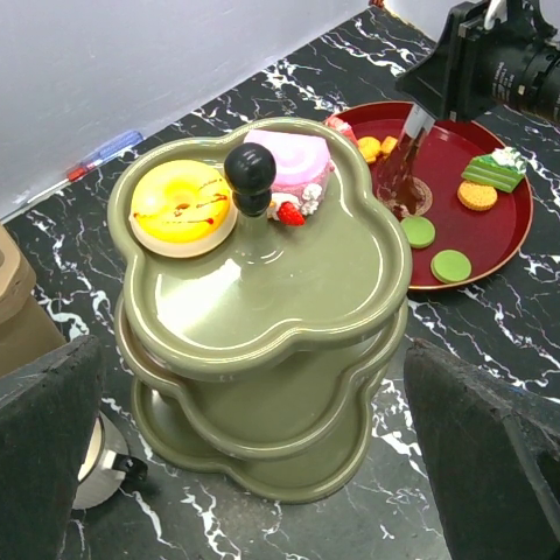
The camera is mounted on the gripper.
Relative to my fingers, the yellow donut seen at (181,195) is on my left.
The along-axis distance from the fingertips to the yellow donut seen at (181,195) works out to 168 millimetres.
Taken left-right from the claw, the black knob seen at (250,163) is located 3 millimetres to the left.
